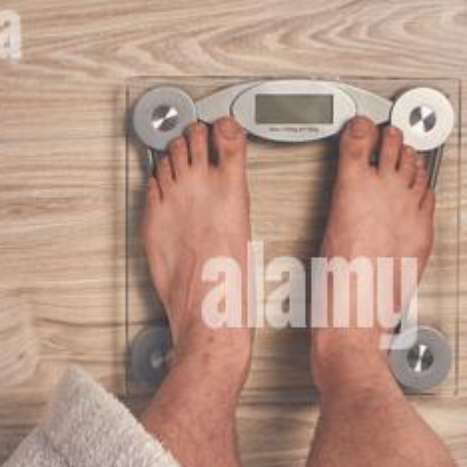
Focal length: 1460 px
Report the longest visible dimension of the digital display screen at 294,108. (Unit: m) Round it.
Roughly 0.07 metres.
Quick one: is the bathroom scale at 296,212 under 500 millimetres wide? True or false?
True.
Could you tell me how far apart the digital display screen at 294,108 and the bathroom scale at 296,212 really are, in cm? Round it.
Roughly 10 centimetres.
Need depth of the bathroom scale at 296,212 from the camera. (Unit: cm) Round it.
Roughly 138 centimetres.
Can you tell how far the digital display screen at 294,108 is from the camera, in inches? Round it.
Roughly 53 inches.
